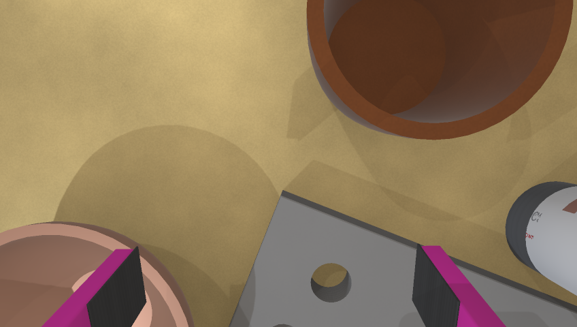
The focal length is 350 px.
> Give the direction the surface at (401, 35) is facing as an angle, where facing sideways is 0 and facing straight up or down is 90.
~90°.
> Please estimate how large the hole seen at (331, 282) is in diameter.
~1.8 centimetres.
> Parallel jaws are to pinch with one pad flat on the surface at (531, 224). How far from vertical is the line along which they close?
~89°.
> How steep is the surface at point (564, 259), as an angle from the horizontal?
~90°.
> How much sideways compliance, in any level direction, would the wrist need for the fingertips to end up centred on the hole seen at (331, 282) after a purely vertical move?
~2.9 centimetres.
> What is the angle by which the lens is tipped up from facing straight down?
~5°.
